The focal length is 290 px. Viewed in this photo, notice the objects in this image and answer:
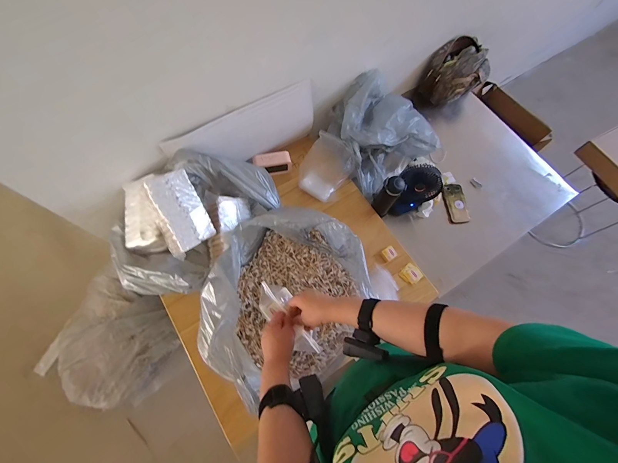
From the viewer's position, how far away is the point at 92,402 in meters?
1.221

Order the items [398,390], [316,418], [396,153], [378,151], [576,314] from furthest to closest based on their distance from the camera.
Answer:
[576,314]
[396,153]
[378,151]
[316,418]
[398,390]

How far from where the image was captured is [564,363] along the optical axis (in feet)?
0.857

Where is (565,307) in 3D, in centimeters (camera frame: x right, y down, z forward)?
(139.0, 41.0, 158.3)

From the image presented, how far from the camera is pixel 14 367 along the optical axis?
4.277 ft

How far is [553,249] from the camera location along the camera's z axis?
1.752 meters

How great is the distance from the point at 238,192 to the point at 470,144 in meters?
1.196

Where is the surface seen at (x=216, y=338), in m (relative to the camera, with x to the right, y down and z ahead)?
(-0.186, 0.216, 0.588)

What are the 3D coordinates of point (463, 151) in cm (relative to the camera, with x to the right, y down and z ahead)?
(77.0, -40.1, 145.8)

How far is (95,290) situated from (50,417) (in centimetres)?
57.2

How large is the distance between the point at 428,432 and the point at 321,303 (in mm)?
312

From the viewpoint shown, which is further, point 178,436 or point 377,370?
point 178,436

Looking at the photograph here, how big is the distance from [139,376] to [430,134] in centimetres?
159.2

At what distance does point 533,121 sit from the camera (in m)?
1.638

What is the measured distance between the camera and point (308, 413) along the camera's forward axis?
44.6 cm

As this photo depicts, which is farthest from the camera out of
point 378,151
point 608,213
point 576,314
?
point 608,213

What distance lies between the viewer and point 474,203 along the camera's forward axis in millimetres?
1463

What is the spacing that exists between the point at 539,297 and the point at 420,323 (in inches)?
64.00

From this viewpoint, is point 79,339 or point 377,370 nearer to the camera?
point 377,370

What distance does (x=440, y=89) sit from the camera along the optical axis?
1.365 metres

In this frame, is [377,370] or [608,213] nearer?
[377,370]

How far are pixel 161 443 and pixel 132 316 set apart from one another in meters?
0.590

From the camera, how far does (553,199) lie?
1.315m
